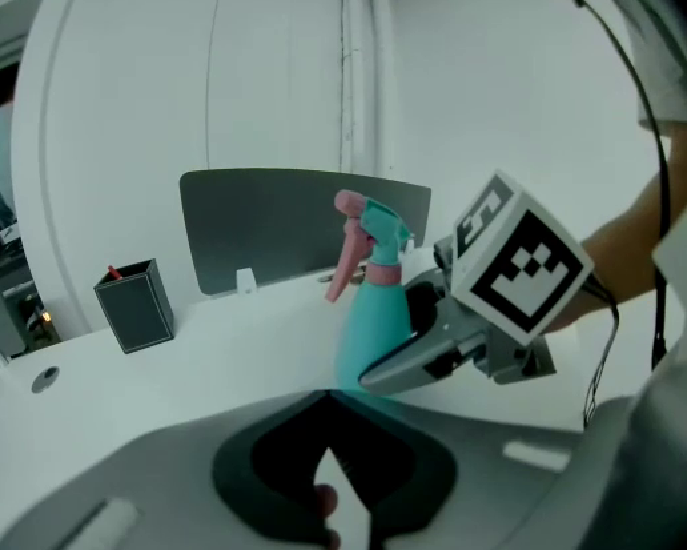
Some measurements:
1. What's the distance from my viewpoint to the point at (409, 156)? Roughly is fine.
81 cm
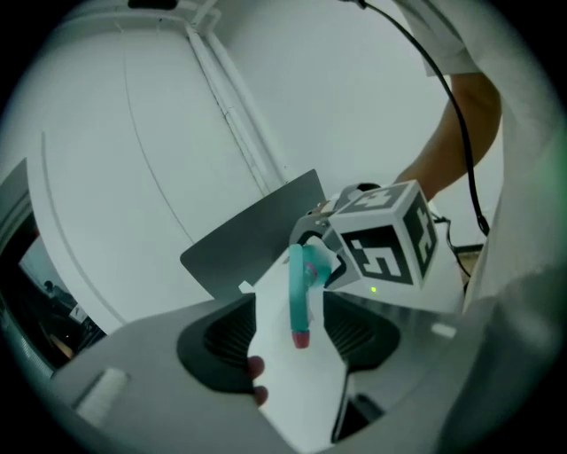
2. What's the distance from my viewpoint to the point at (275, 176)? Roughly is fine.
91 cm
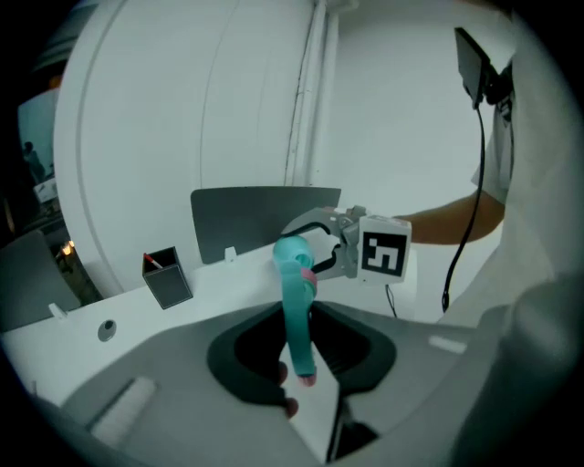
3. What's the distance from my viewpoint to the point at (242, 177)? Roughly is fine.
63 cm
